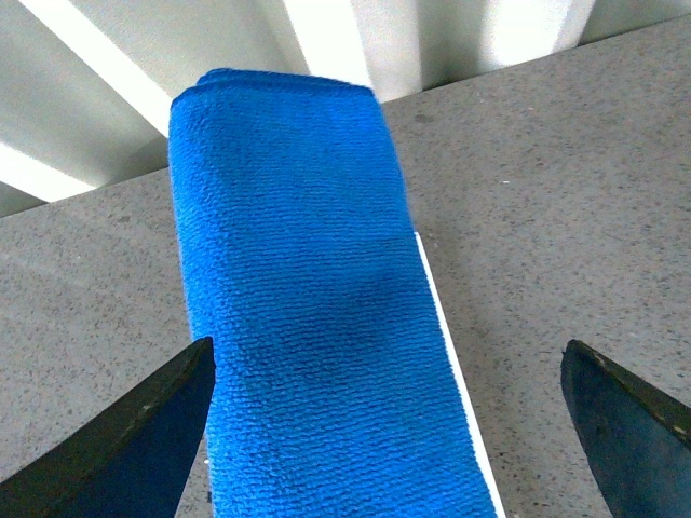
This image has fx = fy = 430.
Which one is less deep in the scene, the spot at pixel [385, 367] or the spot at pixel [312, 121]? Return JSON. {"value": "spot at pixel [385, 367]"}
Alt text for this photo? A folded blue cloth lies on a speckled grey surface between two dark gripper fingers.
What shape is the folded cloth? Roughly a long rectangle
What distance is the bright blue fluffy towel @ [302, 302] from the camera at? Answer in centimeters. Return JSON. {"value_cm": 15.9}
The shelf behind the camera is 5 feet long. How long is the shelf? The shelf is 5 feet long.
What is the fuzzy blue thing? It looks like a folded cloth or towel.
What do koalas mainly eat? Koalas mainly eat eucalyptus leaves.
